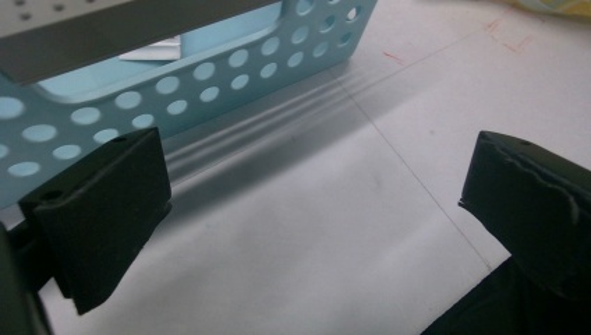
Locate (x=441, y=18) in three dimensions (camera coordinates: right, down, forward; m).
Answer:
(0.098, -0.100, 0.201)

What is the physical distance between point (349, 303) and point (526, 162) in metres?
0.086

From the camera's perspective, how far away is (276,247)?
0.428 feet

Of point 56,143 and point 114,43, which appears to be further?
point 56,143

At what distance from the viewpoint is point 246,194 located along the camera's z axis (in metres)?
0.139

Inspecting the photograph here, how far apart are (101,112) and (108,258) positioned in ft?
0.217

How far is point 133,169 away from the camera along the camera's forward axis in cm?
7.1

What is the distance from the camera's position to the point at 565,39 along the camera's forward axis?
204mm

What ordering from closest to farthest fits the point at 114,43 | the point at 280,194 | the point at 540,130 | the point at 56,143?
the point at 114,43, the point at 56,143, the point at 280,194, the point at 540,130

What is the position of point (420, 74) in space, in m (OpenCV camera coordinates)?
(0.074, -0.055, 0.179)

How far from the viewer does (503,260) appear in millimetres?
137

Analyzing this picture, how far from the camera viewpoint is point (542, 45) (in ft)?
0.654

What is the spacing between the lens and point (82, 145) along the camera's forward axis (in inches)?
4.59

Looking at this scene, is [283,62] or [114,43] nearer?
[114,43]

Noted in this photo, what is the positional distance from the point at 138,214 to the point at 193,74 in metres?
0.064

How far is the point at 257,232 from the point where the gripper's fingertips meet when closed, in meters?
0.046

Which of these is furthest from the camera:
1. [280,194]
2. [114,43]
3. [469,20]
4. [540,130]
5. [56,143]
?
[469,20]

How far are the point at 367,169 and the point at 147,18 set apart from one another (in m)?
0.111

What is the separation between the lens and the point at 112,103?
0.349 feet

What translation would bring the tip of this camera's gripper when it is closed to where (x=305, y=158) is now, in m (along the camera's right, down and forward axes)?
(0.000, 0.000, 0.041)

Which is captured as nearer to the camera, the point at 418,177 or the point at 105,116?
the point at 105,116

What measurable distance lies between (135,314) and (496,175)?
0.130m

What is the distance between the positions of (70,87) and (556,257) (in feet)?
0.649

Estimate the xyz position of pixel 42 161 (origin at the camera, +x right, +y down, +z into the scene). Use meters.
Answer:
(-0.094, -0.002, 0.112)

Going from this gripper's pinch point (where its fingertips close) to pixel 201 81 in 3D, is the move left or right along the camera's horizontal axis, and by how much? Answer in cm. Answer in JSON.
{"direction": "left", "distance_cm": 4.3}

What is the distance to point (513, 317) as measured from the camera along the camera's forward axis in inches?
4.91

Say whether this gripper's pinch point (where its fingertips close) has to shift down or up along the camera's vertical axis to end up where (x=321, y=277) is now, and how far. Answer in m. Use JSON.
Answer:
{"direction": "down", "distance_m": 0.051}
